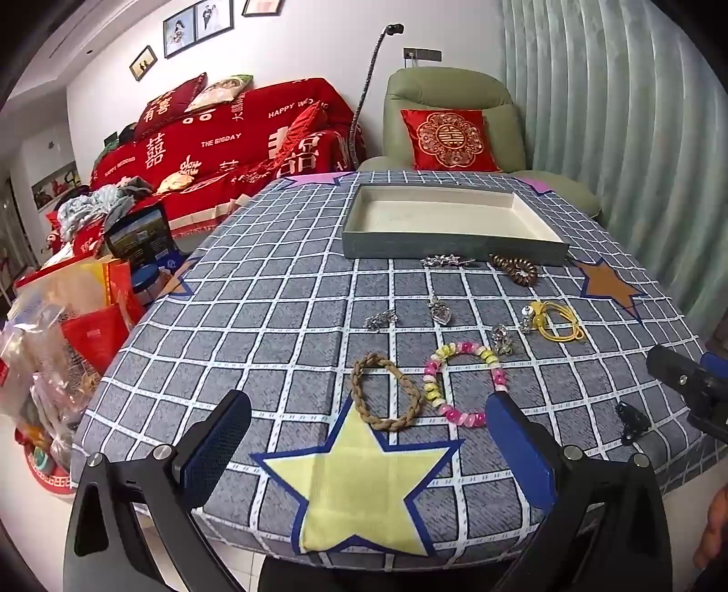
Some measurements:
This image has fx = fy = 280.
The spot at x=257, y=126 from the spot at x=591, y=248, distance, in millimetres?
Approx. 1830 mm

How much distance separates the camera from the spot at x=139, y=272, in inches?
Approx. 18.5 in

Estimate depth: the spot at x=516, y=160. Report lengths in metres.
Approx. 1.181 m

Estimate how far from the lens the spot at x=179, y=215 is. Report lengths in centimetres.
Approx. 115.2 cm

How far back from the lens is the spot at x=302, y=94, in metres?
Approx. 1.313 m

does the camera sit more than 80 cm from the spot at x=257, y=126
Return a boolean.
True

